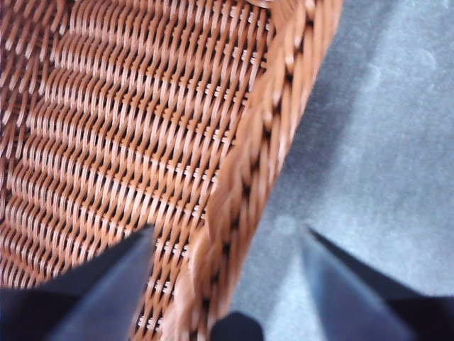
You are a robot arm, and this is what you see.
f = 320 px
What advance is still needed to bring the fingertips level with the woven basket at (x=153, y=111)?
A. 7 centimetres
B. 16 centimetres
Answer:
A
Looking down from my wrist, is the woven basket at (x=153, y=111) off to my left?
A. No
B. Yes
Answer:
B
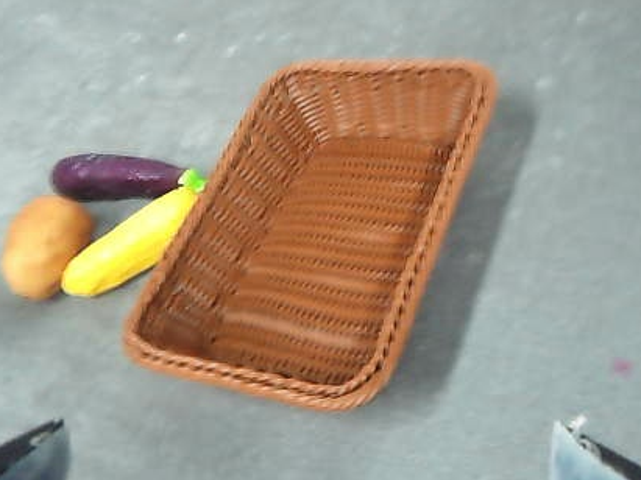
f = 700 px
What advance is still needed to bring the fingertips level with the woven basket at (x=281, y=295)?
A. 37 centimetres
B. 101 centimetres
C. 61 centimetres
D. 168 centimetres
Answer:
A
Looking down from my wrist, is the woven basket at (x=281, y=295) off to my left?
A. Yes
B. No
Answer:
A
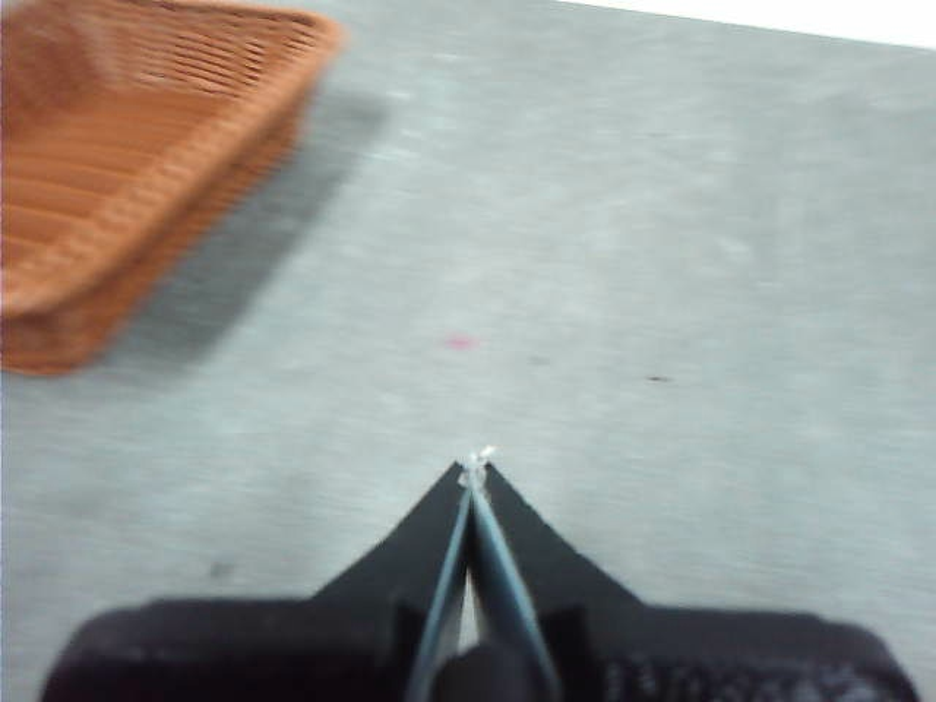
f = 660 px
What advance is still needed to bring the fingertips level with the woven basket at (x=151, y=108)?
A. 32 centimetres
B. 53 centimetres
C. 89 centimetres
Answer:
A
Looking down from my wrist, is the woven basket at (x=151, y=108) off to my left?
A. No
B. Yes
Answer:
B
